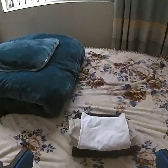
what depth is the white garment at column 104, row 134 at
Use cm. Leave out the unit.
70.4

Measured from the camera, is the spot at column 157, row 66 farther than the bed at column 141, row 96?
Yes.

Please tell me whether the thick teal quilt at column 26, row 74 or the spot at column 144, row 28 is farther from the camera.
spot at column 144, row 28

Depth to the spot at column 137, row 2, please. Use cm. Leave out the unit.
136.1

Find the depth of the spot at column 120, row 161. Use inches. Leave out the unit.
26.6

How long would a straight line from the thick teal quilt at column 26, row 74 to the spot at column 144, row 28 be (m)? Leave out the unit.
1.359

